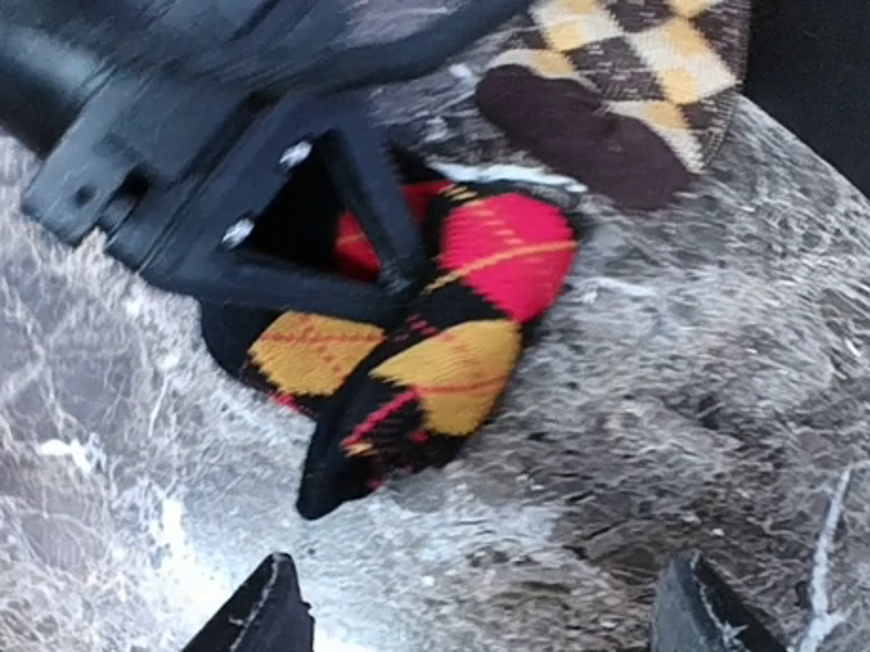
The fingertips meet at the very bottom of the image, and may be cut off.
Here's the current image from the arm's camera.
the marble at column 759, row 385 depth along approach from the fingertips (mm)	89
